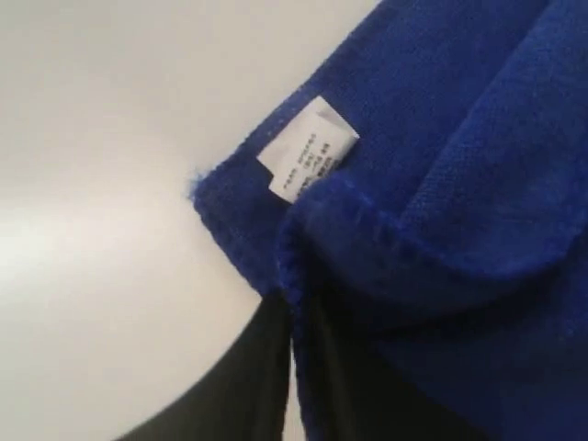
- What's the depth to the white label near (309, 152)? In inches, please. Just the number.
= 5.1
- What's the depth to the surface at (273, 152)? In inches, please. Just the number.
= 5.3
- What's the depth to the surface at (68, 18)? In inches, please. Just the number.
= 6.3
